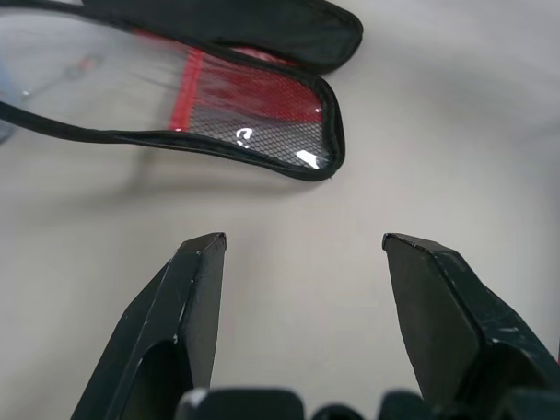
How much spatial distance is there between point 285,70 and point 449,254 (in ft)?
0.805

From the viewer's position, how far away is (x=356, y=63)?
307 mm

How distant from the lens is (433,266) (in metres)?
0.074

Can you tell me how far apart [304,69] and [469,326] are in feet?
0.889

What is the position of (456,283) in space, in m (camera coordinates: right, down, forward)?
(0.034, 0.014, 0.069)

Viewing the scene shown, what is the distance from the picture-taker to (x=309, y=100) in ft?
0.897

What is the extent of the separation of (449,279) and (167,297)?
5.4cm

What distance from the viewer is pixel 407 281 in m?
0.088

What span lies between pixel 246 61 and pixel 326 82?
66 millimetres

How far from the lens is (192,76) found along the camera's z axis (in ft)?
0.886

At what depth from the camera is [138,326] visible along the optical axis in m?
0.062

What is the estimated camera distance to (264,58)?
29.8 cm

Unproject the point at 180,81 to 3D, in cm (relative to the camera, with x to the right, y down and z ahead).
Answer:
(-7.3, -9.5, 26.6)

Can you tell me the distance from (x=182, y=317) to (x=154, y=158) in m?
0.184

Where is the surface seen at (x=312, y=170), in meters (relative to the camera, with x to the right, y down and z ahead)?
(0.021, -0.025, 0.233)

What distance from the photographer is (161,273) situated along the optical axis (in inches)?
2.83

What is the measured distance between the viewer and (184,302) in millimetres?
65

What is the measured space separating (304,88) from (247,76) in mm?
45
